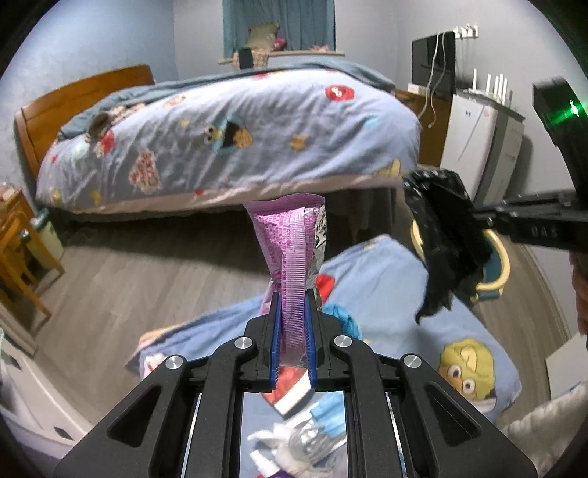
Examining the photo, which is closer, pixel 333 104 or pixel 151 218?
pixel 333 104

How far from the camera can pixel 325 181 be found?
0.500m

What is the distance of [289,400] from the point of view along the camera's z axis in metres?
0.226

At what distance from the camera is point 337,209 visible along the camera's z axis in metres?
0.649

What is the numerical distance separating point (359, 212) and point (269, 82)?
1.514 ft

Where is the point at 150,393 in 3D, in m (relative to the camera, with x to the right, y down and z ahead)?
(-0.042, 0.043, 0.045)

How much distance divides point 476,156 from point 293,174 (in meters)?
0.860

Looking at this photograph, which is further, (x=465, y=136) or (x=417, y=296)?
(x=465, y=136)

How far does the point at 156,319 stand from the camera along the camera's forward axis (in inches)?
22.39

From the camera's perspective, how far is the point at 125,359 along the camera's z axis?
460mm

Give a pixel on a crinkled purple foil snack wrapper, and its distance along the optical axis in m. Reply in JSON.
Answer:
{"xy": [290, 253], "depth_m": 0.115}

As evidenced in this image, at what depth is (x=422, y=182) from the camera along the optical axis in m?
0.175

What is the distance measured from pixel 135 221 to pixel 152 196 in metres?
0.424

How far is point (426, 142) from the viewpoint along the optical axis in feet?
4.025

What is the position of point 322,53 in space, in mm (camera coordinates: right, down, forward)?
(358, -2422, 2120)

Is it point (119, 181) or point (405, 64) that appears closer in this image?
point (119, 181)

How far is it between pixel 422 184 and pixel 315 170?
0.359 metres

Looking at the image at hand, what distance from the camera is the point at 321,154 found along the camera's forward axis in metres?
0.502
